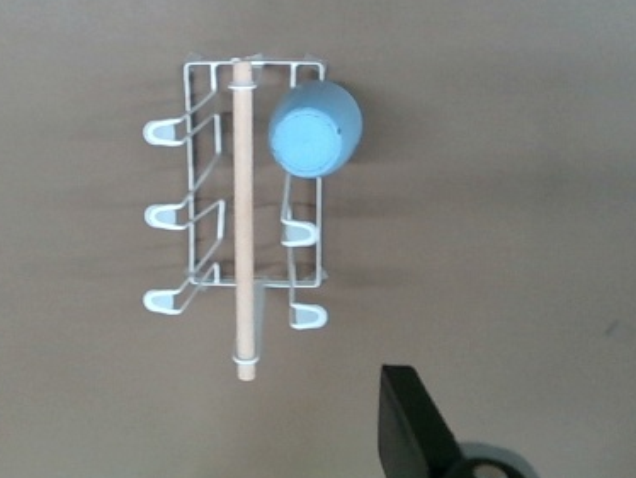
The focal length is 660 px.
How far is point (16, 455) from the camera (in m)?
0.76
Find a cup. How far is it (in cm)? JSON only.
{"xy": [315, 128], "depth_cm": 49.1}
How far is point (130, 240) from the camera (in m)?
0.69
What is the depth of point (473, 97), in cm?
62.9
